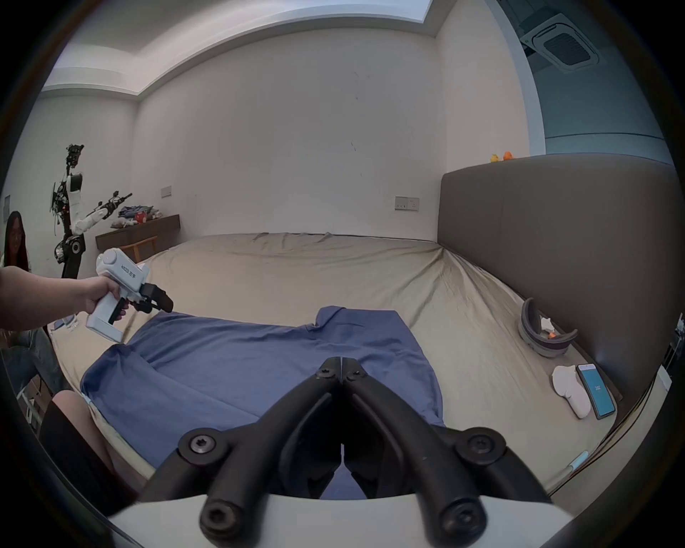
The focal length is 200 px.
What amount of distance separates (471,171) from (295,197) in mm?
1140

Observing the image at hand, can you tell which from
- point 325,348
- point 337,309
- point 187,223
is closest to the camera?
point 325,348

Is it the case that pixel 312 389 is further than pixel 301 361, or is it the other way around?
pixel 301 361

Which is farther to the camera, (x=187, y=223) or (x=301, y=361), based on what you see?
(x=187, y=223)

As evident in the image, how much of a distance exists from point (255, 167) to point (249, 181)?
116 millimetres

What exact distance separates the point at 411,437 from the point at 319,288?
1.919 feet

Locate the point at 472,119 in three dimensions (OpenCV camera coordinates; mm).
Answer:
(730, -871, 759)

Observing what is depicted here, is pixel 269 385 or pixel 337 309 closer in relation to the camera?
pixel 269 385

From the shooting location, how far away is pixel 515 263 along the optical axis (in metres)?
0.552

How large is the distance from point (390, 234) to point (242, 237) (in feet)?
3.527

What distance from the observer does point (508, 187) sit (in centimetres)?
55.3

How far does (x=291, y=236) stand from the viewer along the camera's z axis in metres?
1.351

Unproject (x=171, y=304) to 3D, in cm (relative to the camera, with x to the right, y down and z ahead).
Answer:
(-39.7, 7.0, 35.6)

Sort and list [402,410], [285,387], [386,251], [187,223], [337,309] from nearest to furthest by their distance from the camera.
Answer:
[402,410], [285,387], [337,309], [386,251], [187,223]

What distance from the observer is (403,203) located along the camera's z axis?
1325mm

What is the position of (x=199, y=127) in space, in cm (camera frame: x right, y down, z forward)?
(-124.2, -127.6, 115.1)

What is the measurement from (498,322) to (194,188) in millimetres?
2130

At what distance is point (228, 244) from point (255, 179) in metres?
0.547

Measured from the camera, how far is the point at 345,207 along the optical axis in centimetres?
137.1

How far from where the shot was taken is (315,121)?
45.43 inches

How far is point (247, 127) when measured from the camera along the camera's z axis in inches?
46.32

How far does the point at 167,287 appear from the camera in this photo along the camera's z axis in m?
0.579

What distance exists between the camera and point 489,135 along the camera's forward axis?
656mm
